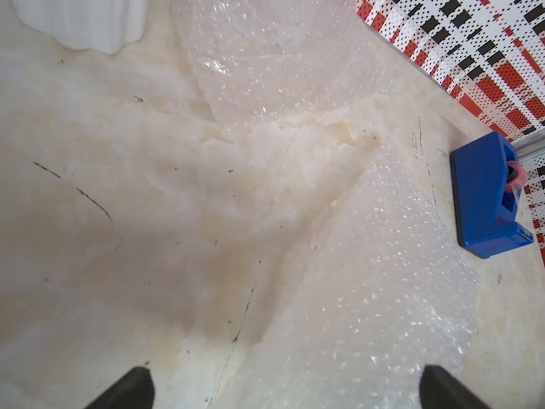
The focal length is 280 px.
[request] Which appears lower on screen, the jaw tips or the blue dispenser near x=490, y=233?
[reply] the jaw tips
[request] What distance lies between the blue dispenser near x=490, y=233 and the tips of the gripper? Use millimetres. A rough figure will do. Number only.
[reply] 369
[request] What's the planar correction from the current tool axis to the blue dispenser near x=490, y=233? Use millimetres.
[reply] 260 right; 83 down
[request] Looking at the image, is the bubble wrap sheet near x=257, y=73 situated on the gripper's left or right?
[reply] left
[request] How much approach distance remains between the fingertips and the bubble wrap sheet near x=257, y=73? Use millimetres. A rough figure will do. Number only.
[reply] 226
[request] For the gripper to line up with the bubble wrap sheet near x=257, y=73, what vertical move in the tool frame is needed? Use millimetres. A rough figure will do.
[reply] 86 up
